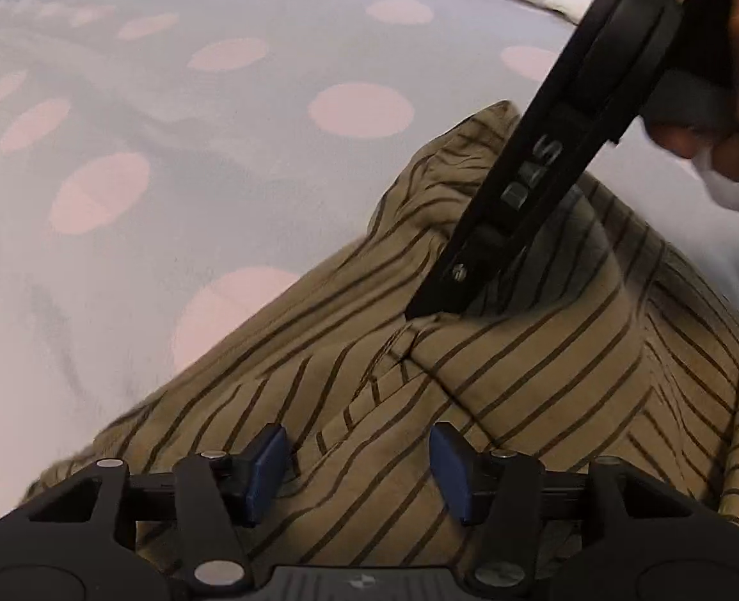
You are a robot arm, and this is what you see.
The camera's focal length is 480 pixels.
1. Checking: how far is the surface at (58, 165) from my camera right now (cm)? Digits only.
24.1
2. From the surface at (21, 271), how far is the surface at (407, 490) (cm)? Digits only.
21.3
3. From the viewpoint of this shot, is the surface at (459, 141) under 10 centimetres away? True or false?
False.
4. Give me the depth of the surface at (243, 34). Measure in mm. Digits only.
330
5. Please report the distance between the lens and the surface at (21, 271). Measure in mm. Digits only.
195
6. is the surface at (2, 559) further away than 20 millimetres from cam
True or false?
True.
